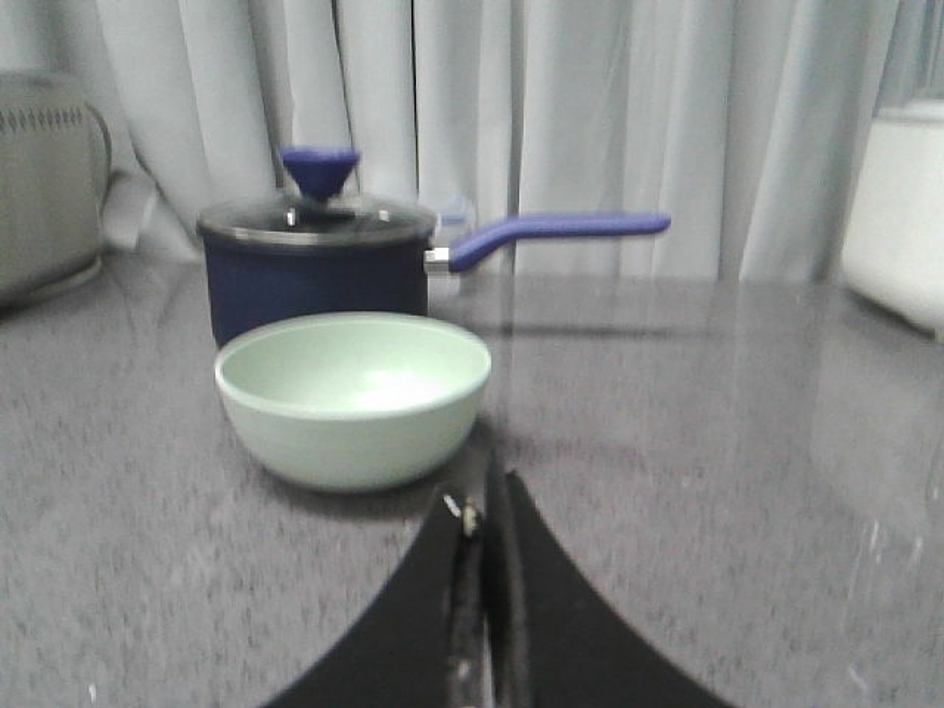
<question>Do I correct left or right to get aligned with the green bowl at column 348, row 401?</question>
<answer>Left, no doubt.</answer>
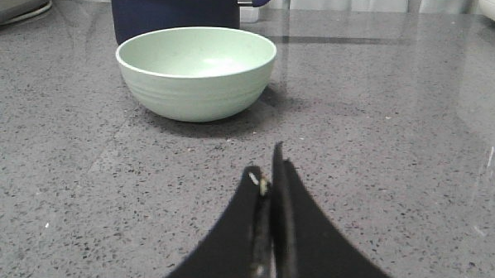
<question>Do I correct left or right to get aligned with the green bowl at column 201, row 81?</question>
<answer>Left, no doubt.</answer>
